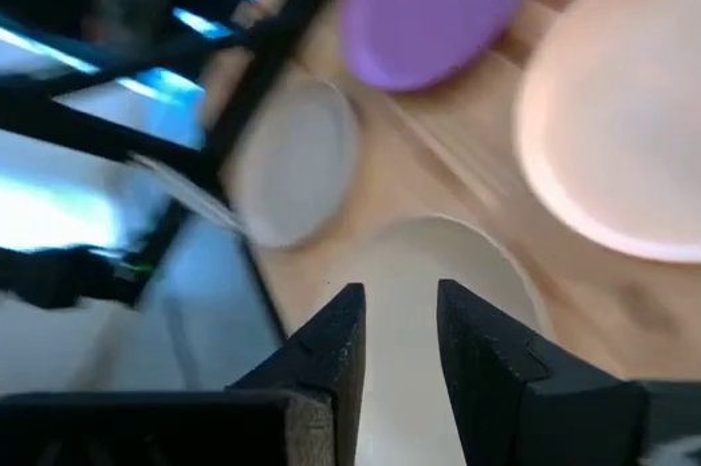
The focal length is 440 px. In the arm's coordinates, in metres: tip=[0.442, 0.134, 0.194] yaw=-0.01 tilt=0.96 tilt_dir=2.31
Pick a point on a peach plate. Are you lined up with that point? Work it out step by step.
Peach plate: pixel (660, 131)
Spot straight below the gripper: (621, 328)
Gap right in the image: about 0.038 m
Gap up in the image: about 0.109 m
Image right, in the arm's axes = (cos(yaw), sin(yaw)) = (cos(-0.01), sin(-0.01)) = (1.000, -0.010)
Image up, in the arm's axes = (-sin(yaw), cos(yaw)) = (0.010, 1.000)
Move = gap right * image right + gap up * image up = 0.038 * (1.000, -0.010) + 0.109 * (0.010, 1.000) = (0.039, 0.109) m
Goal = tip + move = (0.442, 0.134) + (0.039, 0.109) = (0.481, 0.243) m
Length of the move = sqrt(0.039^2 + 0.109^2) = 0.116 m
Lined up (within 0.02 m)? 0.116 >= 0.02, so no
